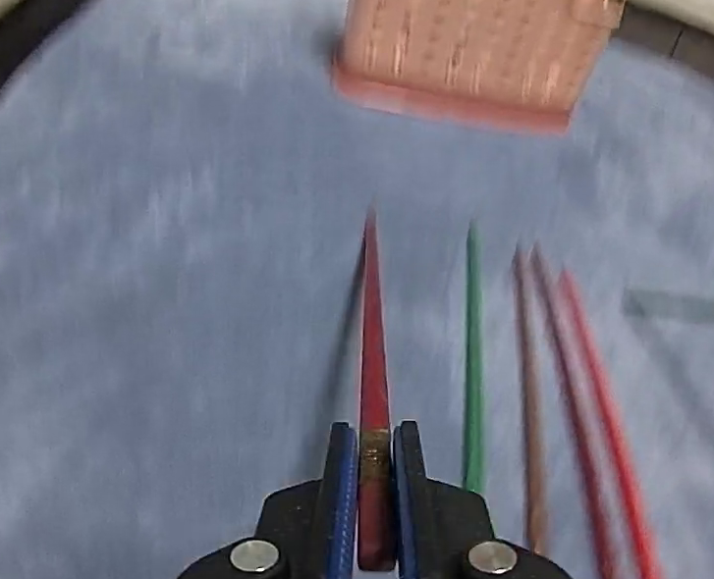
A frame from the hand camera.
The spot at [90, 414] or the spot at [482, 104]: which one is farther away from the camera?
The spot at [482, 104] lies farther out.
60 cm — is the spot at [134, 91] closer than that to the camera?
yes
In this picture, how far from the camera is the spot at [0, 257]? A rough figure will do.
The spot at [0, 257] sits about 26 cm away.
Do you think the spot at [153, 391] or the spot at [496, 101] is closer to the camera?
Pretty sure it's the spot at [153, 391].
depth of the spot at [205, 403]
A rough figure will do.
Estimated at 23 cm.
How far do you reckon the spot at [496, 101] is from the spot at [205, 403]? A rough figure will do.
Straight line: 30 cm.
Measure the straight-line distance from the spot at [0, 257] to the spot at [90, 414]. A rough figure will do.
Straight line: 10 cm.
